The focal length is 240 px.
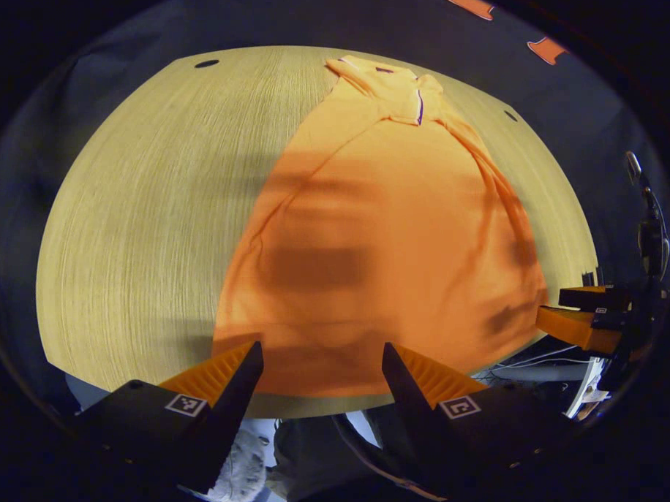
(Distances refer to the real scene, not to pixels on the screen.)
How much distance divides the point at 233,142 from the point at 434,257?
0.821 ft

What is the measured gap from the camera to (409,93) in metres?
0.31

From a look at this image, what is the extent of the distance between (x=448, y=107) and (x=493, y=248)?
340 mm

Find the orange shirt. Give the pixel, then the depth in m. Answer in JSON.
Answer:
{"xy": [382, 233], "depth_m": 0.207}

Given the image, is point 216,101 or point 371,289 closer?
point 371,289

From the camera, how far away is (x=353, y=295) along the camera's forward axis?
0.600 feet

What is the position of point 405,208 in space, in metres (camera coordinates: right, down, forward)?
(0.070, -0.048, 0.222)

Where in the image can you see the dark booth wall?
(295, 20)

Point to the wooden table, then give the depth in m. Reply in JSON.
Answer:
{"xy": [148, 204], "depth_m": 0.170}

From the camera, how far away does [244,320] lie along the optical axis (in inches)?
6.27

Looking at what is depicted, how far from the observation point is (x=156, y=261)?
0.16 metres

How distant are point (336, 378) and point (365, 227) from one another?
14.7 cm

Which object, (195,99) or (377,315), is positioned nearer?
(377,315)

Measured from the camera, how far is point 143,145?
19.1cm

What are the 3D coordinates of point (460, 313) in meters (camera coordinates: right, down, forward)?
(0.122, 0.068, 0.197)

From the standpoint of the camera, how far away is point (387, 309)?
7.27 inches

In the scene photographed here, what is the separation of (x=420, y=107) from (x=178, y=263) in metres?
0.41

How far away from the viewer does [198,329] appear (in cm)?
15.0

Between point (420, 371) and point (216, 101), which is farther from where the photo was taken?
point (216, 101)

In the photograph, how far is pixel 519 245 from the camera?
24.4 centimetres
